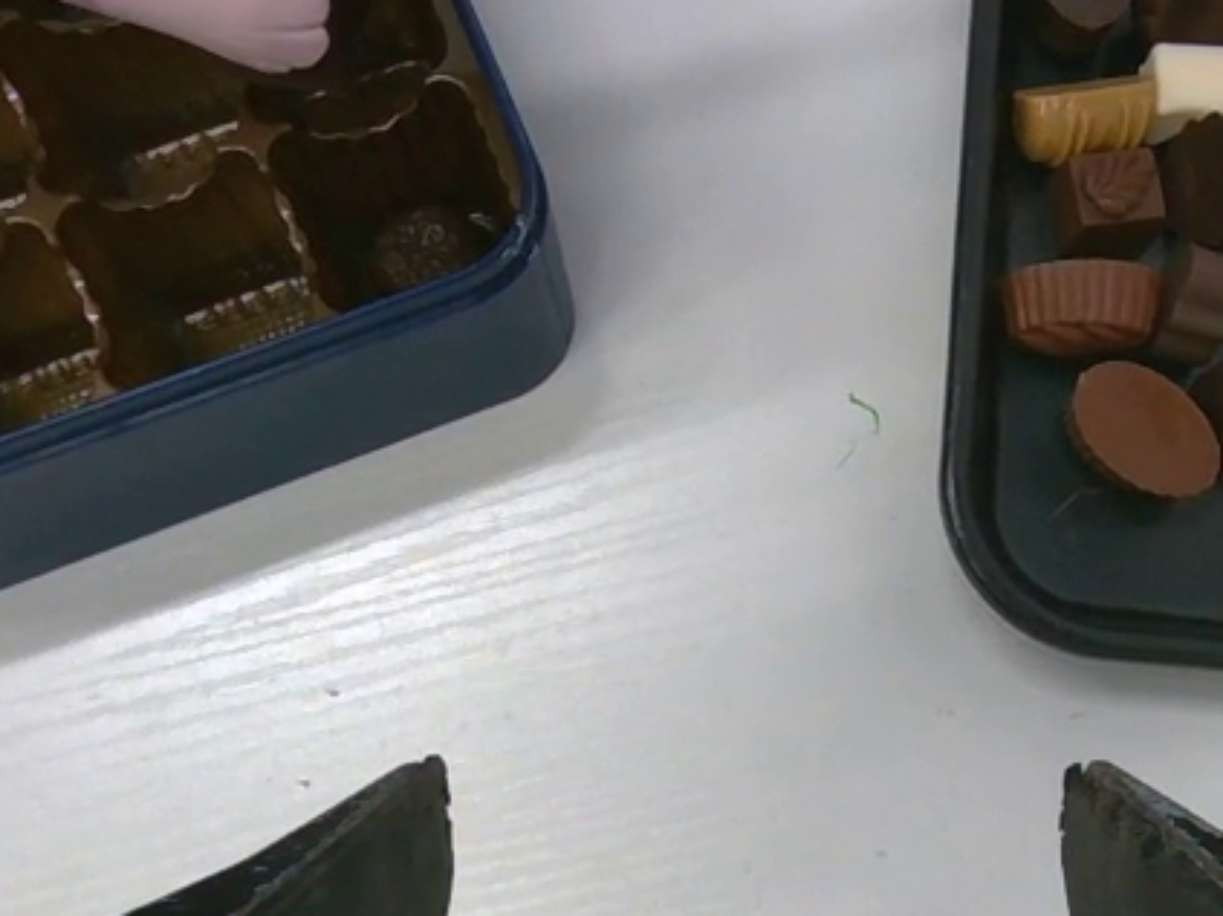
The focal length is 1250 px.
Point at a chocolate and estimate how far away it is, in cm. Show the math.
Position in the image: (1143, 431)
Endpoints: (1073, 396), (1218, 468)
Size in pixels = √((1218 − 1073)² + (468 − 396)²) = 162 px
Physical size ≈ 3.6 cm
Distance from the camera = focal length × physical size / size in pixels = 1250 × 3.6 / 162 = 27.8 cm
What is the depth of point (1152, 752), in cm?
28.4
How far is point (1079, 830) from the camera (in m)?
0.139
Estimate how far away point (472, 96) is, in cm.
24.5
